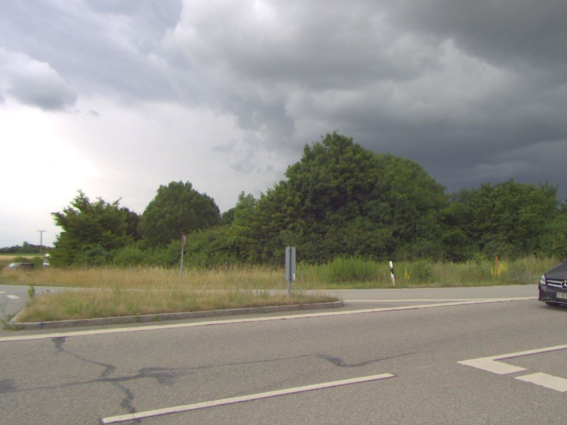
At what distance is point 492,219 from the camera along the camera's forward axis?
31.4m

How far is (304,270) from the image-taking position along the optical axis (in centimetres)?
2095

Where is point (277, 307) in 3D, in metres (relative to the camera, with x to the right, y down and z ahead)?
(-0.12, 1.91, 9.91)

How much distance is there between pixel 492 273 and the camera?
797 inches

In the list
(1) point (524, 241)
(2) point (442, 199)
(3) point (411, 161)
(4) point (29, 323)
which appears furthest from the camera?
(3) point (411, 161)

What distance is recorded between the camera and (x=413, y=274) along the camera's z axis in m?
21.1

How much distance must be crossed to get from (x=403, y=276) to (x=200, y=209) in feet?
88.1

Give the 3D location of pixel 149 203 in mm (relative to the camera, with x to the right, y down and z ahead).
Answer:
(-11965, -719, 43117)

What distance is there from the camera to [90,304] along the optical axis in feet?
28.3

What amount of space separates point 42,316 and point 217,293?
327cm

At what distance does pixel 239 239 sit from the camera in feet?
106

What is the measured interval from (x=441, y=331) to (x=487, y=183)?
95.6ft

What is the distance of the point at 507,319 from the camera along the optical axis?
8764mm

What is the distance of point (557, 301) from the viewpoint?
11496mm

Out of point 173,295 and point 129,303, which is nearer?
point 129,303

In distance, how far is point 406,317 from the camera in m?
8.90

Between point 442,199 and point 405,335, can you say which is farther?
point 442,199

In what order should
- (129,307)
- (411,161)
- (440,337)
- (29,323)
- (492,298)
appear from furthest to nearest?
(411,161) > (492,298) > (129,307) > (29,323) > (440,337)

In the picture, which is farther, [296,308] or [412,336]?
[296,308]

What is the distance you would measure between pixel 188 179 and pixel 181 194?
306 centimetres

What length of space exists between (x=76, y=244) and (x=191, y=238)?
10.6m

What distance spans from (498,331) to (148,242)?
122 ft

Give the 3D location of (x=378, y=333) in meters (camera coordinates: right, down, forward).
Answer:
(1.48, 1.82, 7.38)
